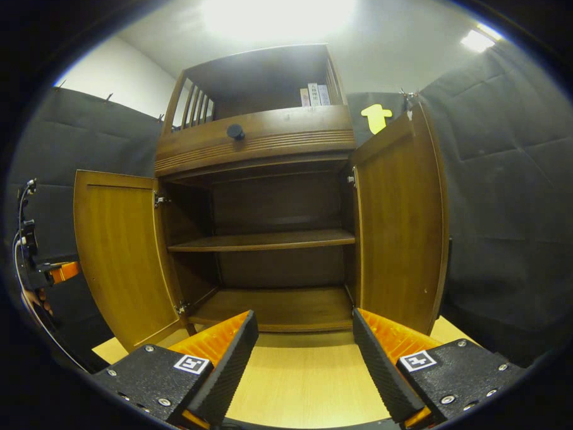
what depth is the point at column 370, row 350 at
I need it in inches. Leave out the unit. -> 3.3
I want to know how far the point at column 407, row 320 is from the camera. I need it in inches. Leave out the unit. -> 8.7
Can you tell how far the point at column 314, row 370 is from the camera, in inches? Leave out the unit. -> 14.2
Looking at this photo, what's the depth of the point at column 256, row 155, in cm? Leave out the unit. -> 44.3
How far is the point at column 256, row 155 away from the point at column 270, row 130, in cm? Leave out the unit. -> 8.0
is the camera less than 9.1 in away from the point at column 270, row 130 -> No
